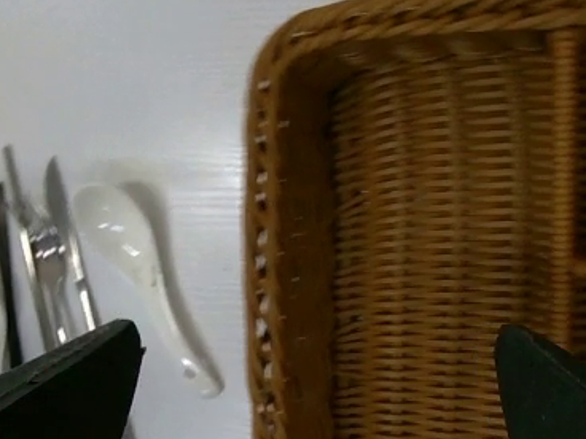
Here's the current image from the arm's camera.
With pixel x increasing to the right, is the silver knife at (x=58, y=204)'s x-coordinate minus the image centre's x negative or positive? negative
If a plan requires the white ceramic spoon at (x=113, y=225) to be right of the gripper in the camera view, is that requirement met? no
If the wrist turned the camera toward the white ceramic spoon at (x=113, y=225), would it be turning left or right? left
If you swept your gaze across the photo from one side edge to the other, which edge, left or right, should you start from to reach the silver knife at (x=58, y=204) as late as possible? right
